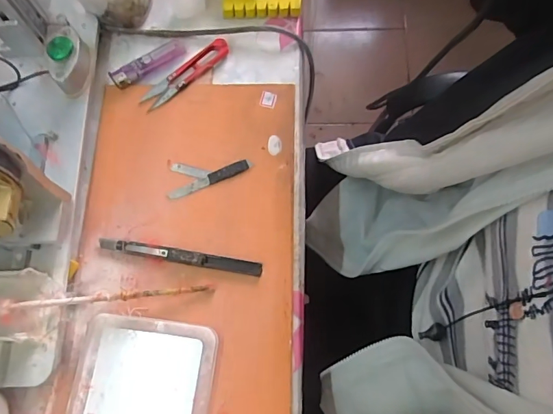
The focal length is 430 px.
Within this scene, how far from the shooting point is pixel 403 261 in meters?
0.391

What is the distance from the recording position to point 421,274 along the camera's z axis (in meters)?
0.376

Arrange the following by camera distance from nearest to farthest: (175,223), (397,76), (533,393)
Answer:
(533,393) → (175,223) → (397,76)

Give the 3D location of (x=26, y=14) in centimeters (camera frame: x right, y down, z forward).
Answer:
(-22.9, -17.7, 38.8)

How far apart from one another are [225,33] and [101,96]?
13.8 centimetres

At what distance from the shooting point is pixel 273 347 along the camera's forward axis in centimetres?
34.0

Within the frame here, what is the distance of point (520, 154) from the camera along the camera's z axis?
250 millimetres

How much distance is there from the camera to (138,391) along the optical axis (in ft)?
1.086

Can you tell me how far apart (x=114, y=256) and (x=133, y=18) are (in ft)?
0.798

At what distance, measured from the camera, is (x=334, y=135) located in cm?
113.9

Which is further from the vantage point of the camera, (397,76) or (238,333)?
(397,76)

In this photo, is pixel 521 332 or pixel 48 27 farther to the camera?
pixel 48 27

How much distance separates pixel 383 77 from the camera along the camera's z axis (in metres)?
1.210

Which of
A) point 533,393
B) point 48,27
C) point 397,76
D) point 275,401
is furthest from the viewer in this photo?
point 397,76

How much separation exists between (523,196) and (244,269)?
0.210 meters

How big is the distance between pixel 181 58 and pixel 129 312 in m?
0.250

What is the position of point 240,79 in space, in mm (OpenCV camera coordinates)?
(-35, -126, 423)

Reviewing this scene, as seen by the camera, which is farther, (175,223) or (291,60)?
(291,60)

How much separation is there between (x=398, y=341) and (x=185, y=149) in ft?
0.823

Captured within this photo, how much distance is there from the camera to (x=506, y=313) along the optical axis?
0.857 ft

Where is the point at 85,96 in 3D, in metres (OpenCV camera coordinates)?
(-0.179, -0.103, 0.397)

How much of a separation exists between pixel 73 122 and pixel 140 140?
6.1 centimetres

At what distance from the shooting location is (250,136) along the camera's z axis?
0.398 metres
